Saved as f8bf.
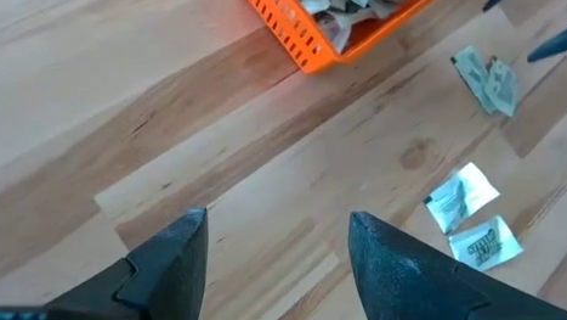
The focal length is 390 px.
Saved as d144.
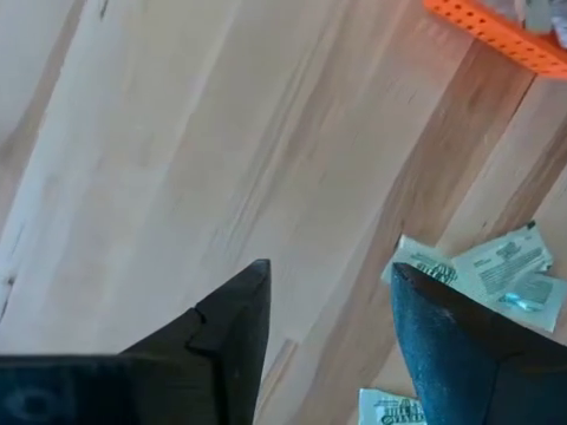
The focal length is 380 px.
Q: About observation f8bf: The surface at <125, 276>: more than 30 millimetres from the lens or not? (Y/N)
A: Y
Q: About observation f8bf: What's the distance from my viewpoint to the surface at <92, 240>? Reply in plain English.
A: The surface at <92, 240> appears at a camera distance of 226 millimetres.
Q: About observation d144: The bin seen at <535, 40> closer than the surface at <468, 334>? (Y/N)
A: N
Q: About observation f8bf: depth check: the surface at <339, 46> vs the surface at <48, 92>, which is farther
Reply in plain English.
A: Of the two, the surface at <339, 46> and the surface at <48, 92>, the farther is the surface at <339, 46>.
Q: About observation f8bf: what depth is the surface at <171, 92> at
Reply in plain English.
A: Looking through the camera, the surface at <171, 92> is about 266 millimetres away.
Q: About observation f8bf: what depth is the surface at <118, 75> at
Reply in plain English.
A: In camera coordinates, the surface at <118, 75> has a depth of 255 millimetres.
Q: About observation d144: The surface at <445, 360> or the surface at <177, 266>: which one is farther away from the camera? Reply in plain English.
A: Measured from the camera, the farther of the surface at <445, 360> and the surface at <177, 266> is the surface at <177, 266>.
